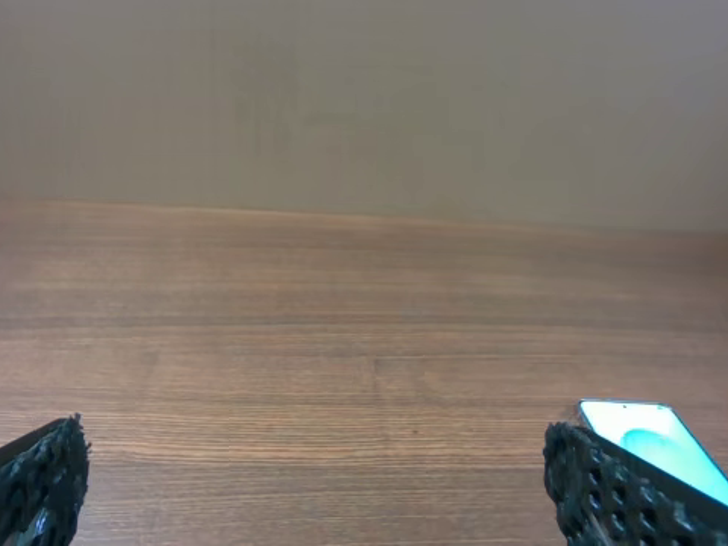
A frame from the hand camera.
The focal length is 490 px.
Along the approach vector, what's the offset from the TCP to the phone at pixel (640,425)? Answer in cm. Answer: 18.6 centimeters
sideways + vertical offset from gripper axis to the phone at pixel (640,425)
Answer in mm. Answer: 217 millimeters to the right; 169 millimeters down
